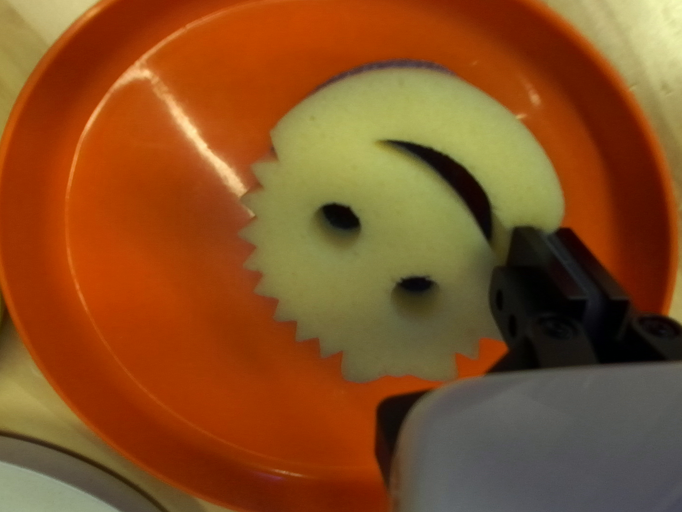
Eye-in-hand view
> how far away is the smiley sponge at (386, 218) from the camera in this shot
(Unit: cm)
The estimated depth of the smiley sponge at (386, 218) from the camera is 15.6 centimetres.
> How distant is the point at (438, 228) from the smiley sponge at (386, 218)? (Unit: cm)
The distance from the smiley sponge at (386, 218) to the point at (438, 228) is 1.6 centimetres.
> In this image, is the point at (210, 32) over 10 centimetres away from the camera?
yes
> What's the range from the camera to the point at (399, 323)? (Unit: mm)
The point at (399, 323) lies at roughly 174 millimetres from the camera.
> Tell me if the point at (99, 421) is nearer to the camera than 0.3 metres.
yes
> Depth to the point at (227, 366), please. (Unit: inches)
From the viewpoint of this photo, the point at (227, 366) is 9.2 inches away.
